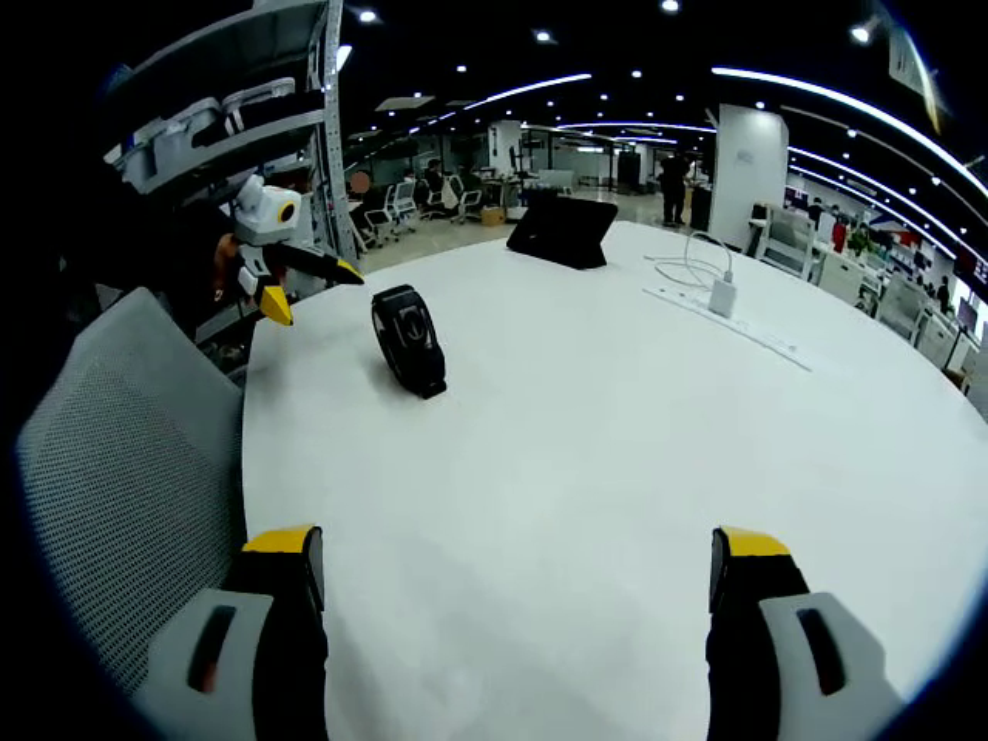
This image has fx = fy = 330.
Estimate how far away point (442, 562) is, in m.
0.169
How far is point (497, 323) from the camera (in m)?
0.404
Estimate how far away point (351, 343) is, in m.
0.388
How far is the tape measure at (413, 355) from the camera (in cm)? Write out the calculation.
Physical span ≈ 10.3 cm
Endpoints: (391, 289), (427, 396)
Span in the image = sqrt((427 - 391)^2 + (396 - 289)^2) = 113 px
Distance from the camera = focal length * physical span / span in the image = 330 * 10.3 / 113 = 30.1 cm
